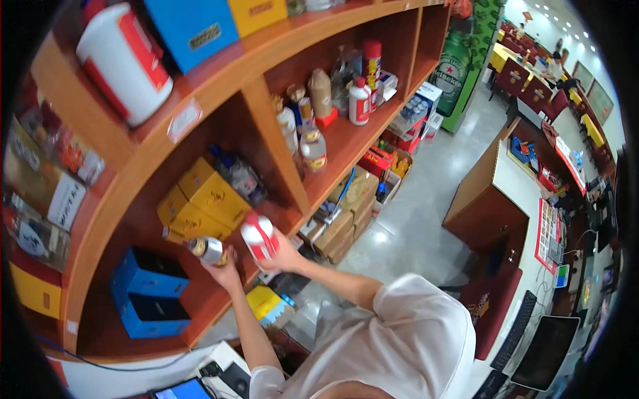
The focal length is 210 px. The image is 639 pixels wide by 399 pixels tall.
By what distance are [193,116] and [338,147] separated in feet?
1.893

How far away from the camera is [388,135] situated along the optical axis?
154.7cm

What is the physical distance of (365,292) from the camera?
0.421m

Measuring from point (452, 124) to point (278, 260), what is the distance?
2283 mm

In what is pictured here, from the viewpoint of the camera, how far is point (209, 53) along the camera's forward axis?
0.184 metres

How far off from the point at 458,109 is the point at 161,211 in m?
2.417

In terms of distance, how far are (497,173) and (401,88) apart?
2.422ft

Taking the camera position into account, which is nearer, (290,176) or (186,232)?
(290,176)

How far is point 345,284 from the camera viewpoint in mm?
460

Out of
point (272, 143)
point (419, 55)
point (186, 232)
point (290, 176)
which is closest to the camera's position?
point (272, 143)

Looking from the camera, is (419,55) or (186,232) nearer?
(186,232)

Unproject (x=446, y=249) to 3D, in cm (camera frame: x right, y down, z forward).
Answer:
(104.4, 42.6, 139.1)

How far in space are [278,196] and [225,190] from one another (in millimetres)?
189

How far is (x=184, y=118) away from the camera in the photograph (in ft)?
0.542

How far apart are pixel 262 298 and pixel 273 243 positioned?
100.6 cm

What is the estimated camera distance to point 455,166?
1709mm

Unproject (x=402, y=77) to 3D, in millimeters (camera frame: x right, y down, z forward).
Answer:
(343, -483, 679)

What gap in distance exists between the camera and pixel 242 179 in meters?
0.513

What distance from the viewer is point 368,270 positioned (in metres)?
1.509

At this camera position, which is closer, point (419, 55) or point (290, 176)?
point (290, 176)

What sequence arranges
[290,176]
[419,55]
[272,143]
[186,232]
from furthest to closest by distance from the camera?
1. [419,55]
2. [186,232]
3. [290,176]
4. [272,143]

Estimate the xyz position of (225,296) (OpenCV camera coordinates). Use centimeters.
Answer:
(-29.9, 32.3, 56.6)

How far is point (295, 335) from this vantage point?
4.314 feet
